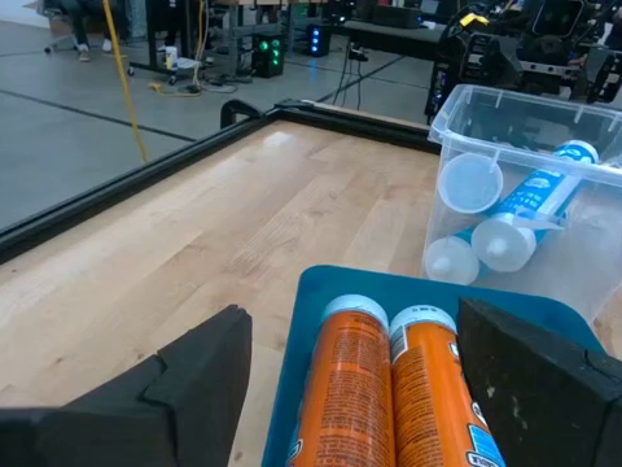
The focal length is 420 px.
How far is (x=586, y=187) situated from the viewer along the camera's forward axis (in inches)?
11.53

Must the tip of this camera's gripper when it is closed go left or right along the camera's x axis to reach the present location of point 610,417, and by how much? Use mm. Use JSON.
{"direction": "right", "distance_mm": 31}

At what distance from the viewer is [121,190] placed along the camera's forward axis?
49.5 centimetres

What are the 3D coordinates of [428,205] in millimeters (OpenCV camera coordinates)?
(161, -38, 576)

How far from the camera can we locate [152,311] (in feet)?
1.106

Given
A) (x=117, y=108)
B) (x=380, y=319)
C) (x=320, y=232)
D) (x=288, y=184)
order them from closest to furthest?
(x=380, y=319) → (x=320, y=232) → (x=288, y=184) → (x=117, y=108)

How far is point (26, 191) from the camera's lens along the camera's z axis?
2.094 metres

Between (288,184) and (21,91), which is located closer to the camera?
(288,184)

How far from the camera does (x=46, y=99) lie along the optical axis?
11.086 feet

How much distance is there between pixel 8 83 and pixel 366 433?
4547 mm

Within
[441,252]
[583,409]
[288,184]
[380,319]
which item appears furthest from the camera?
[288,184]

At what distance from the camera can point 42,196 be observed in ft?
6.764

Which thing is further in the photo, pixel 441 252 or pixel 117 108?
pixel 117 108

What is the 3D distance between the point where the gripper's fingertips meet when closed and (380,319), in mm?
186

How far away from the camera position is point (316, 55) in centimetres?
535.3

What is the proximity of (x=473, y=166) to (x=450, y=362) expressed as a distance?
143 millimetres

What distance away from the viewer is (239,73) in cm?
462.5

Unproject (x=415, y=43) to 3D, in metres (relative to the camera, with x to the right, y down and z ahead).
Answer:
(0.305, -0.555, 1.227)

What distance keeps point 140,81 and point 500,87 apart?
4.269 m

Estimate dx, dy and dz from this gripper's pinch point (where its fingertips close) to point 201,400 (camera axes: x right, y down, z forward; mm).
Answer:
(-29, 7, -40)

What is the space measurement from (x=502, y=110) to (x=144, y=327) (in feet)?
1.440

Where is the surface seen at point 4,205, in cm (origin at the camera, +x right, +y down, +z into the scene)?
(-144.3, -13.1, 195.9)

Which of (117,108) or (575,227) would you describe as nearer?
(575,227)

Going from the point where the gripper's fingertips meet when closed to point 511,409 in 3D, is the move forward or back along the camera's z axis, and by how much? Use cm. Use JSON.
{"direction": "back", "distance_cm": 2.9}

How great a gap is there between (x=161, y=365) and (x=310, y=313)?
0.761 ft

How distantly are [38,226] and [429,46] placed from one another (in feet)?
3.730

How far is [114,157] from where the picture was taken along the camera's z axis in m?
2.549
